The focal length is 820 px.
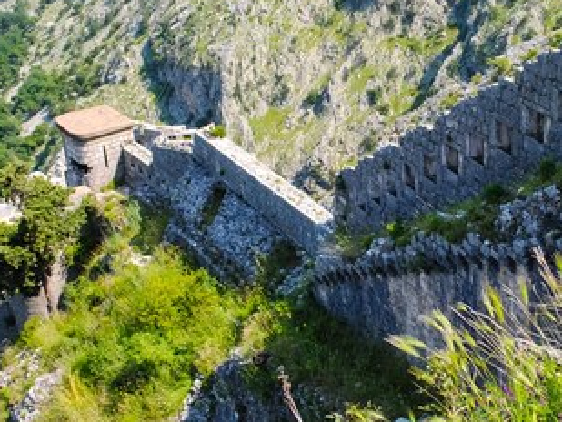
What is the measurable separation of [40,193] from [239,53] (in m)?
57.3

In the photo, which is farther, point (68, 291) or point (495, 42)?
point (495, 42)

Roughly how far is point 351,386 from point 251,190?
8759 mm

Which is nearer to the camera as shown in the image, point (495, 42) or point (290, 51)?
point (495, 42)

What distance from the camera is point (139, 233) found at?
74.7 feet

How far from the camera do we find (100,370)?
15.8 m

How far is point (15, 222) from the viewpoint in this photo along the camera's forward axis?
78.4 feet

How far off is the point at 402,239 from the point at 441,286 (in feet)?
3.93

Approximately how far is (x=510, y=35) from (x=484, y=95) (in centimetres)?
4942

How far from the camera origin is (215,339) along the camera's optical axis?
50.5ft

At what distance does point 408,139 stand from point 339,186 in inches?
111

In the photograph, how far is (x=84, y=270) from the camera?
2380 centimetres

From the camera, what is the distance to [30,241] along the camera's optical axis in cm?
2205

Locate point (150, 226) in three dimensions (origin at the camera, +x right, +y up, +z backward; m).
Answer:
(-3.51, -0.41, -22.59)

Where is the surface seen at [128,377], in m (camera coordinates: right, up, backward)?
(-2.76, -3.02, -15.37)

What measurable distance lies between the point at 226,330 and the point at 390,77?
180 ft

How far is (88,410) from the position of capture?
1503cm

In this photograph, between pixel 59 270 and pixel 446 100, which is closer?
pixel 446 100

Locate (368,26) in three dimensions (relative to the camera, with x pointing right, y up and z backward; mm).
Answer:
(7799, 16503, -72508)

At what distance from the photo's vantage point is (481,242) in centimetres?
955

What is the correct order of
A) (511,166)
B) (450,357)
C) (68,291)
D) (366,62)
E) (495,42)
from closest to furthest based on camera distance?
(450,357) → (511,166) → (68,291) → (495,42) → (366,62)

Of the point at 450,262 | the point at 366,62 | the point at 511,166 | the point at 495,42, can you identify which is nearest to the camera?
the point at 450,262

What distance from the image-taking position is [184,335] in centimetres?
1596
